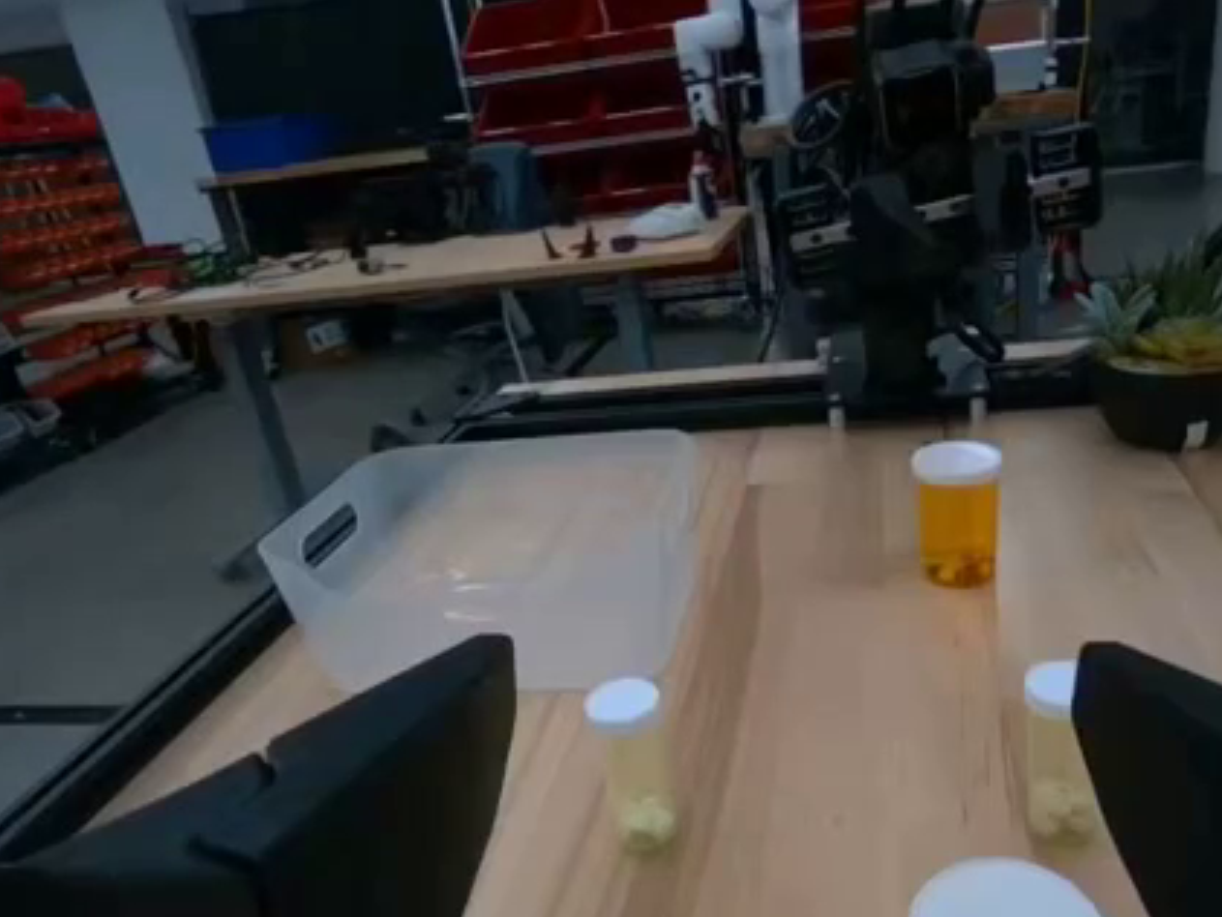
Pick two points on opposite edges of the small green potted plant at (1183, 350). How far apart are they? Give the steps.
Actual size ≈ 12.1 cm
Edge pixels: (1149, 269), (1220, 437)
Size in pixels = √((1220 - 1149)² + (437 - 269)²) = 182 px
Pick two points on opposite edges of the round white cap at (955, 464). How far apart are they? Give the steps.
Actual size ≈ 4.3 cm
Edge pixels: (912, 464), (999, 464)
Size in pixels = 999 - 912 = 87 px
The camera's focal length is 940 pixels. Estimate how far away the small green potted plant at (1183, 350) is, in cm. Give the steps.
Distance from the camera = focal length × actual size / size in pixels = 940 × 12.1 / 182 = 62.5 cm
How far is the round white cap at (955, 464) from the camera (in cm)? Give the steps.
Distance from the camera = focal length × actual size / size in pixels = 940 × 4.3 / 87 = 46.5 cm
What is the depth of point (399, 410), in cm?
368.8
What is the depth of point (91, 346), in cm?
430.9
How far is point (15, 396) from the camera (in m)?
3.92
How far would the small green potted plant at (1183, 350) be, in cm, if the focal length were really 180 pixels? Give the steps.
Distance from the camera = focal length × actual size / size in pixels = 180 × 12.1 / 182 = 12.0 cm
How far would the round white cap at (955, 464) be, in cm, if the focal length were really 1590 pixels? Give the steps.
Distance from the camera = focal length × actual size / size in pixels = 1590 × 4.3 / 87 = 78.6 cm
